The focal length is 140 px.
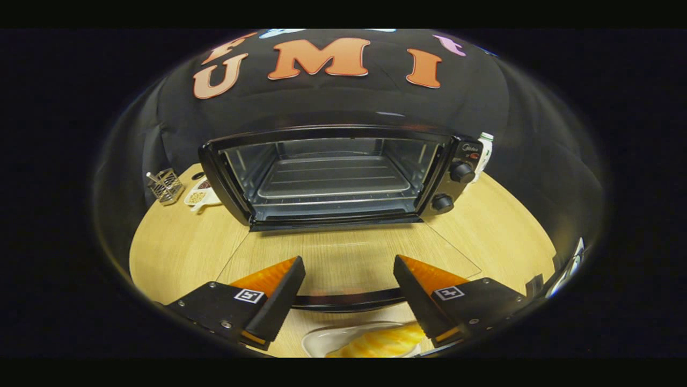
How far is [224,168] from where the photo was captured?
0.451 feet

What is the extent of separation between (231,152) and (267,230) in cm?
14.4

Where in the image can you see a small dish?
[201, 196]

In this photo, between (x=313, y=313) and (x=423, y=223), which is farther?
(x=423, y=223)

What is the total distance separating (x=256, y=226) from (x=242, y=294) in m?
0.172

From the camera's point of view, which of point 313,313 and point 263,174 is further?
point 263,174

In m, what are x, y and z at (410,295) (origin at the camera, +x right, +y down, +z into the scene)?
(0.076, 0.064, 0.082)

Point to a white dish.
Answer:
(327, 339)

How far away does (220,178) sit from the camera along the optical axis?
0.141 m

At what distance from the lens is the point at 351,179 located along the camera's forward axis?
24.5cm

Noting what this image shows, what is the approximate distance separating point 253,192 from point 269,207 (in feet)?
0.130

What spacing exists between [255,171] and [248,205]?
0.064m

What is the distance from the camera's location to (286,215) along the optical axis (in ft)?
0.758

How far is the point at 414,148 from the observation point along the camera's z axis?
0.165m

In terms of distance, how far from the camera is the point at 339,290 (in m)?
0.181

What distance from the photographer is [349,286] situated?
0.185m

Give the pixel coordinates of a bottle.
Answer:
(484, 153)

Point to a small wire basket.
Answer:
(165, 185)

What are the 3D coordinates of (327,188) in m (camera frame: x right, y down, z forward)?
(0.011, -0.053, 0.233)

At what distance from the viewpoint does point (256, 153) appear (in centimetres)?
20.9

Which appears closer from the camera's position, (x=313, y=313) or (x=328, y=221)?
(x=313, y=313)

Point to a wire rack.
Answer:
(333, 183)
